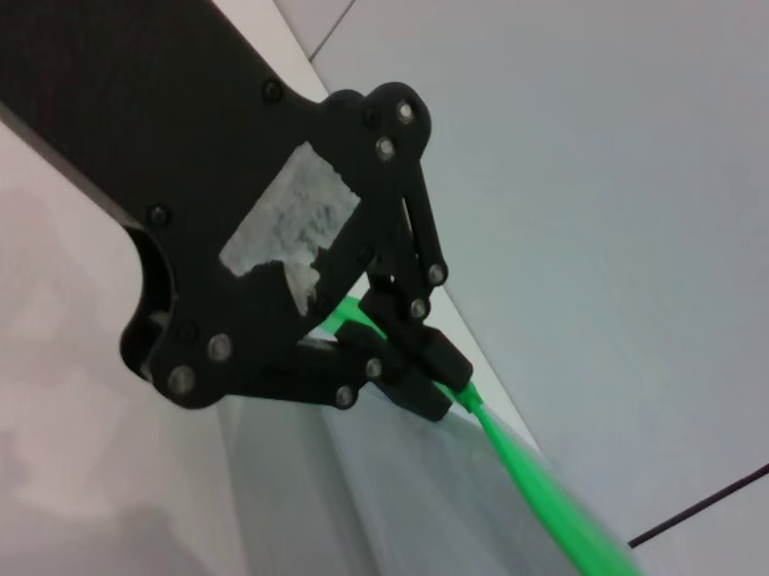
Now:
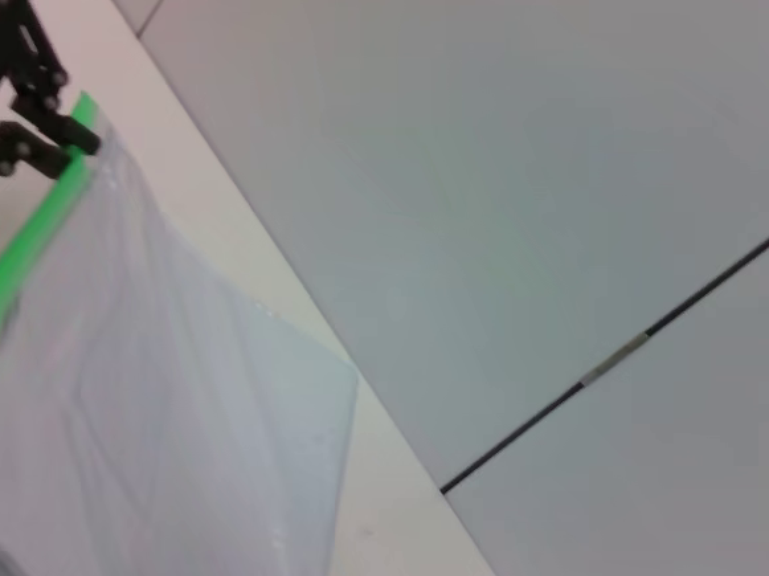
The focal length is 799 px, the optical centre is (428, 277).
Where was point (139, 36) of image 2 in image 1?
[311, 60]
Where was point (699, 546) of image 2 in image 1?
out of view
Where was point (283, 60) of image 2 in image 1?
[460, 91]
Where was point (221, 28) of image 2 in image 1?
[398, 57]
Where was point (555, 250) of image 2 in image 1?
[756, 311]
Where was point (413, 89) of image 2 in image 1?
[601, 127]
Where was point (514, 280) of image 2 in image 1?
[704, 338]
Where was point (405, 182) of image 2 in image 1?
[584, 224]
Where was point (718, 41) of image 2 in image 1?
out of view
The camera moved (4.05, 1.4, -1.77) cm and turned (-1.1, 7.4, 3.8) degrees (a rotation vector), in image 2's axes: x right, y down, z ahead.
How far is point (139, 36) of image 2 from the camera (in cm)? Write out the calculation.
In image 1: (311, 60)
Lens distortion: small
Without the rotation = (311, 60) rotated by (1.1, -7.4, -3.8) degrees = (187, 49)
Parallax in x = 187 - 139 = 48 px
Pixels from centre = 187 - 428 = -241 px
Depth = (focal length * move right - pixels from centre * move ahead) / parallax = (799 * 4.05 - (-241) * (-1.77)) / 48 = (3235.95 - 426.57) / 48 = 2809.38 / 48 = 58.5 cm
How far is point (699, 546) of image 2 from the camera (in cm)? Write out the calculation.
In image 1: out of view, so can't triangulate
Depth ~ 40.3 cm
